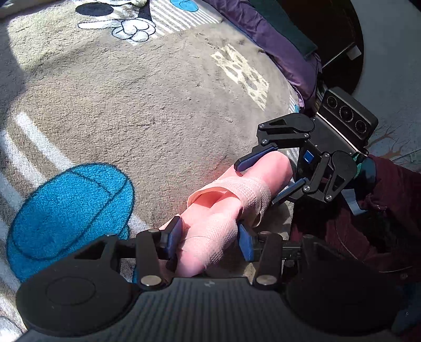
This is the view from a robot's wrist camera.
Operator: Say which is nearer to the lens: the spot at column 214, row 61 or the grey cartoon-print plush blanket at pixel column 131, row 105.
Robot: The grey cartoon-print plush blanket at pixel column 131, row 105 is closer to the camera.
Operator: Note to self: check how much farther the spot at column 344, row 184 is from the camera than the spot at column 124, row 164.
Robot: The gap is 3.7 centimetres.
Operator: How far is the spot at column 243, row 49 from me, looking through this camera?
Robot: About 41.2 centimetres from the camera.
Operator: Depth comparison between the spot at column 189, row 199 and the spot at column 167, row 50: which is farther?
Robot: My answer is the spot at column 167, row 50.
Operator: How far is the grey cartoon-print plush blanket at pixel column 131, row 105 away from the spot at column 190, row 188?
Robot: 10.0 centimetres or so.
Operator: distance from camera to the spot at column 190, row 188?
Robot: 18.5 centimetres, roughly.
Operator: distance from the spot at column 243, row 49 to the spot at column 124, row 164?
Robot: About 42.7 centimetres, straight-line.
